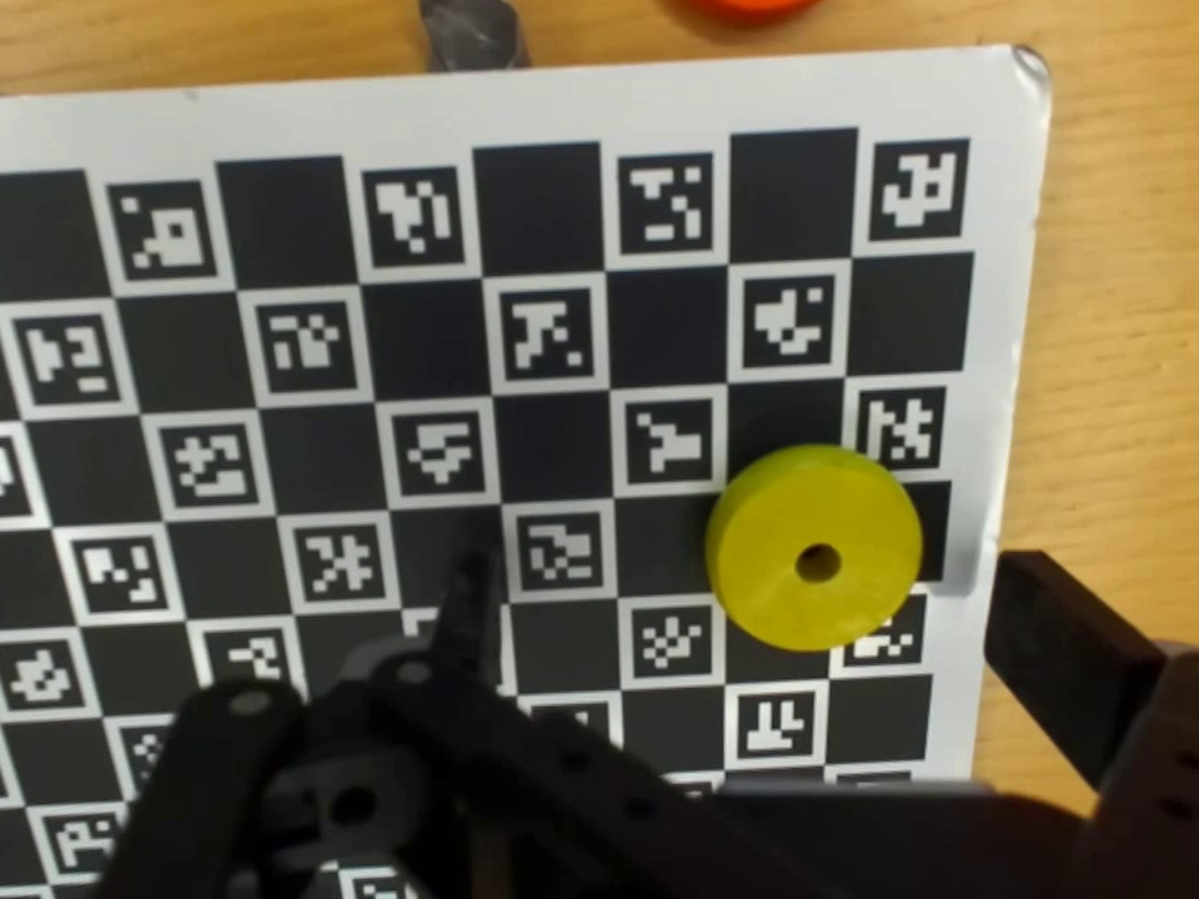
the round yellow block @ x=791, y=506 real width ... 3.7 cm
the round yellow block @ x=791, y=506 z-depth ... 15.3 cm
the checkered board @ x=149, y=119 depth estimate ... 14.0 cm
